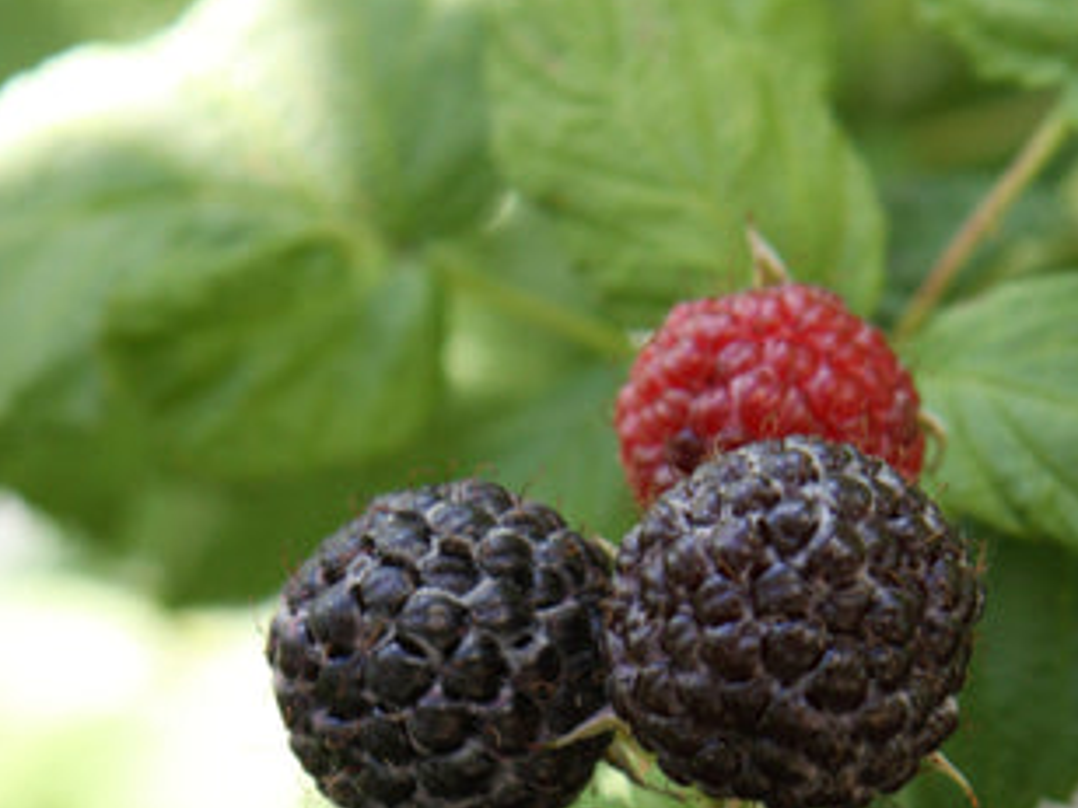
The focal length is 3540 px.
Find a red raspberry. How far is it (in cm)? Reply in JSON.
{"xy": [764, 386], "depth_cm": 13.4}
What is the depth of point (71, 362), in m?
0.157
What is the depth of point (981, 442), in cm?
13.8
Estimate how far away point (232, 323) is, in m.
0.156
